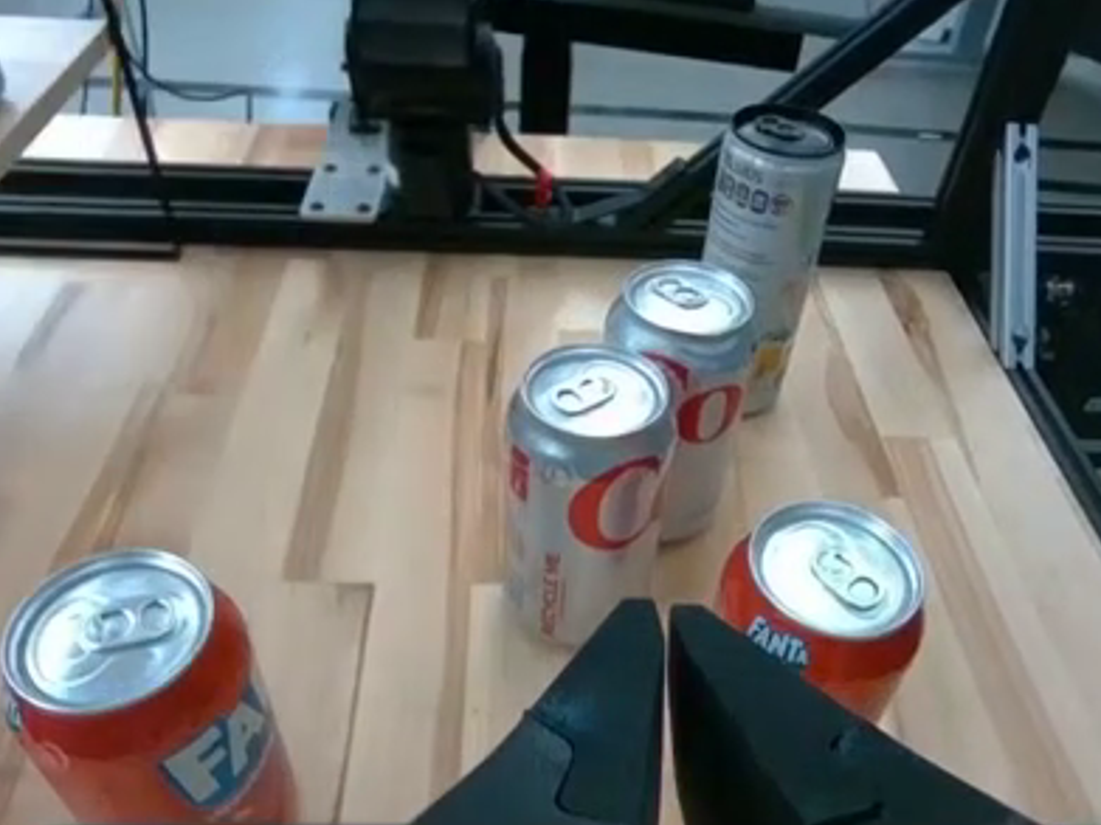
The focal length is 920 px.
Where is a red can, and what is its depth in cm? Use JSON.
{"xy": [820, 584], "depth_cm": 27.7}
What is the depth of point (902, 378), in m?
0.55
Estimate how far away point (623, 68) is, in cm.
263.8
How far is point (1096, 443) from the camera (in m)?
0.74
